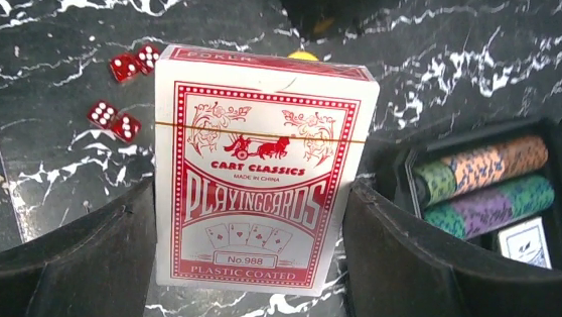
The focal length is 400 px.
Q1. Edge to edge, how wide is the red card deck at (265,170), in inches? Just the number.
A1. 2.5

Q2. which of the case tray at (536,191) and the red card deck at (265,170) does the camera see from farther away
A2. case tray

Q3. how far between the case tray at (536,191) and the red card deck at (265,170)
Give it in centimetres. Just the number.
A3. 41.4

